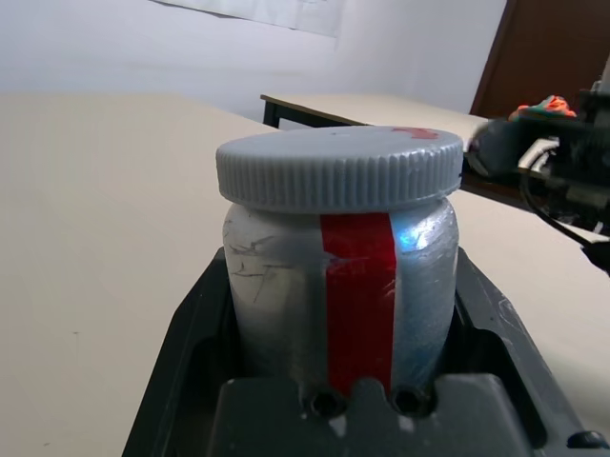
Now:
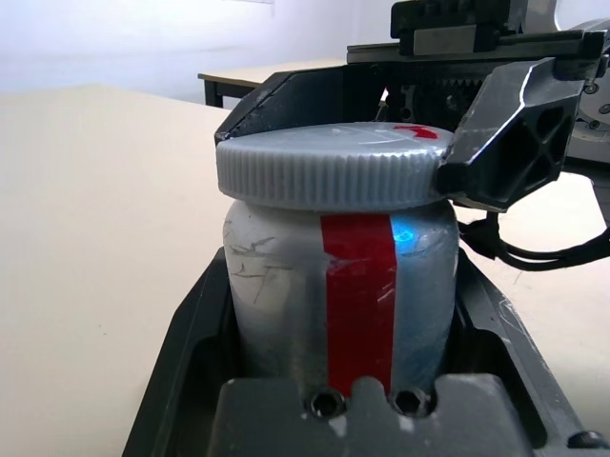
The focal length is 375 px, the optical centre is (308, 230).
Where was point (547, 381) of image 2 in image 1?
on the gripper
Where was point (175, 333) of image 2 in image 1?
on the gripper
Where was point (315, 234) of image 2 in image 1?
moved
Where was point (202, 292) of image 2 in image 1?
on the gripper
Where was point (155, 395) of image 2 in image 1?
on the gripper
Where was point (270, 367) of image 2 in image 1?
on the gripper
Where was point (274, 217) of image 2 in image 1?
moved
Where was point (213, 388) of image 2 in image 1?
on the gripper
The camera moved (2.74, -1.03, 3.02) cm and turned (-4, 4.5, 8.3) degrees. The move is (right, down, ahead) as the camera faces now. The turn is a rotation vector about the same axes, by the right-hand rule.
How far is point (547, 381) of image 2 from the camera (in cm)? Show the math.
Match in image 1: it moves with the camera, so can't triangulate
Depth ~ 6.6 cm
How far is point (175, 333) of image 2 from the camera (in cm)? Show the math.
Match in image 1: it moves with the camera, so can't triangulate
Depth ~ 8.0 cm
